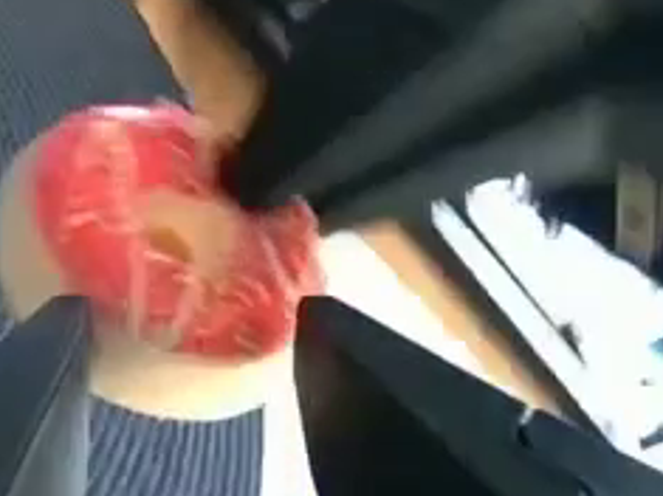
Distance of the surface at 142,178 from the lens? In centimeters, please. 12.3
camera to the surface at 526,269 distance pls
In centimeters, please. 62.3
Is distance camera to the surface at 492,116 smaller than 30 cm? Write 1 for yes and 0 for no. 1
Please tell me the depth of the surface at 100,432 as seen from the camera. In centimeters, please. 25.9
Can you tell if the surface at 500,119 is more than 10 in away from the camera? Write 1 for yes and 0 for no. 0
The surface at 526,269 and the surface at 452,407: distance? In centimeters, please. 55.3
